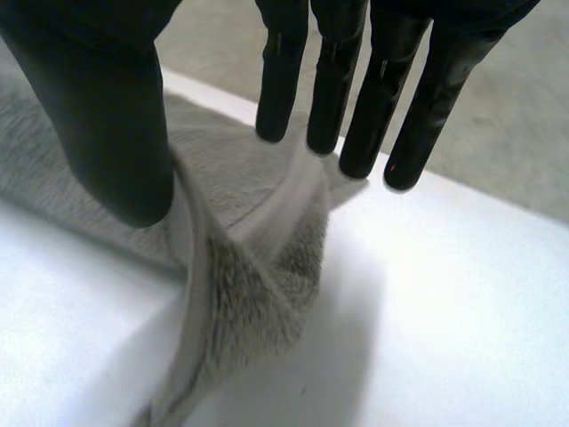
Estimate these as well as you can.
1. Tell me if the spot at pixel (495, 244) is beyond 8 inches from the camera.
yes
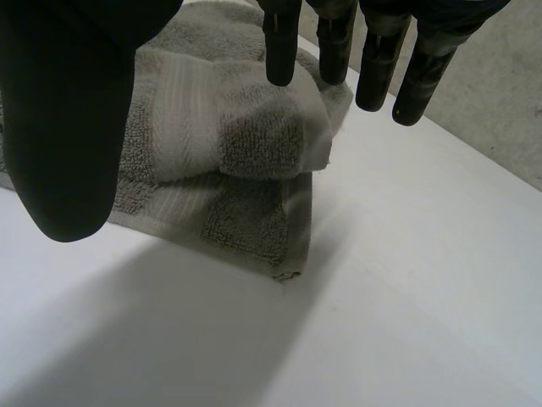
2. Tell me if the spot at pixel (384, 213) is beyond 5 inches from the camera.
yes
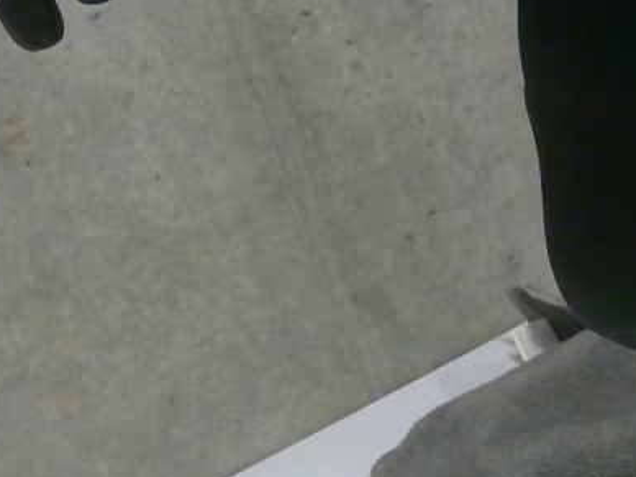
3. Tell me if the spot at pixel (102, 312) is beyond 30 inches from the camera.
no
